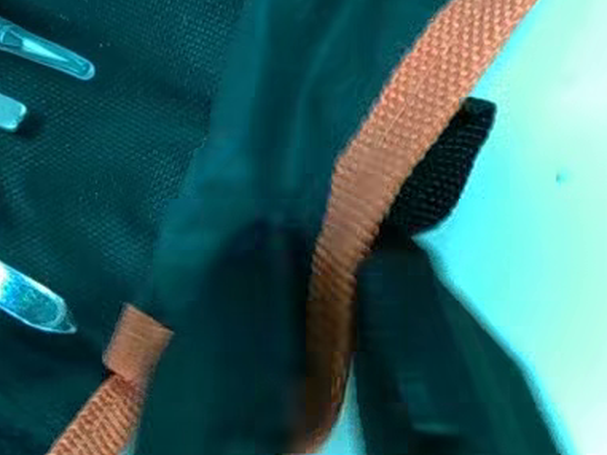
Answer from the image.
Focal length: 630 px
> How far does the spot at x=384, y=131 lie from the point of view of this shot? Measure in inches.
Roughly 4 inches from the viewpoint.
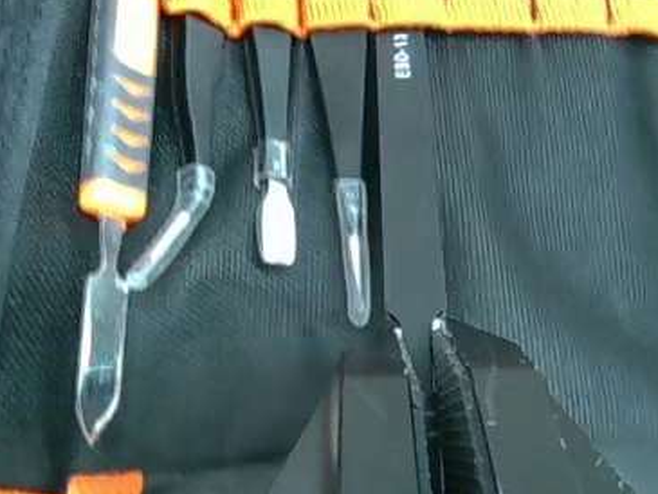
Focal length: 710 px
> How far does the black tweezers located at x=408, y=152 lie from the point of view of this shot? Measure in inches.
Roughly 5 inches from the viewpoint.
